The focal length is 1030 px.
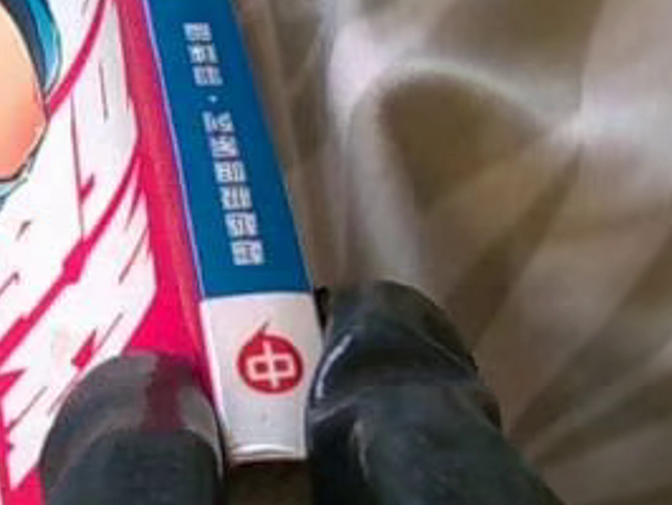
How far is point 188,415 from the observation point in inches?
3.05

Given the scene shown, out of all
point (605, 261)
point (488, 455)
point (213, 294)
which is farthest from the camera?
point (605, 261)

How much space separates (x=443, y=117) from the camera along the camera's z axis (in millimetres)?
129

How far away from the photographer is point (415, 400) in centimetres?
7.8

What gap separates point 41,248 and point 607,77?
0.08m

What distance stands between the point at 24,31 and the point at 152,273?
2.01 inches

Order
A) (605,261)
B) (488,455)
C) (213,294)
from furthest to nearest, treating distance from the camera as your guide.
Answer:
1. (605,261)
2. (213,294)
3. (488,455)

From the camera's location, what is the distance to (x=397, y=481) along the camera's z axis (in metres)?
0.07

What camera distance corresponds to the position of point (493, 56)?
0.13m

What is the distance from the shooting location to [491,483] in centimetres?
6.7

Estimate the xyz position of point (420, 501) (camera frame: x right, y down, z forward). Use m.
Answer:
(0.005, 0.016, 0.065)

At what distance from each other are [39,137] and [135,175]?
2.1 cm

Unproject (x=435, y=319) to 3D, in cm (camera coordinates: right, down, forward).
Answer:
(1.0, 0.7, 10.1)

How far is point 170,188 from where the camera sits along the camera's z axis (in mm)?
114

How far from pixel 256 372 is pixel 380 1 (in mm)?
58

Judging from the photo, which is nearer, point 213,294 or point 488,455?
point 488,455

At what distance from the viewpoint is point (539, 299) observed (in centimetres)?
12.4

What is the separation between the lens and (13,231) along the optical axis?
0.14m

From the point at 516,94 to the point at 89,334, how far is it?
2.42 inches

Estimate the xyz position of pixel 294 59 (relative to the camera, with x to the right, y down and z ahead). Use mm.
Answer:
(-6, -25, 136)

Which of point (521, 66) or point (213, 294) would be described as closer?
point (213, 294)

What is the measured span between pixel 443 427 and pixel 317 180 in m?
0.06

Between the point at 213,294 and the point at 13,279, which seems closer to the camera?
the point at 213,294
